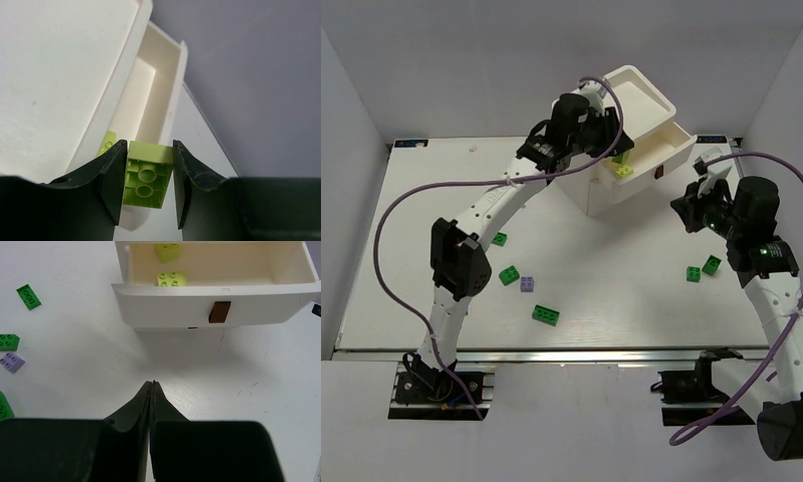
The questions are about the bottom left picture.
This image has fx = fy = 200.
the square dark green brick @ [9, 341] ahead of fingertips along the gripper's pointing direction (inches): 9
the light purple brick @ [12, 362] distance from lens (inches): 16
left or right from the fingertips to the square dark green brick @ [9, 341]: left
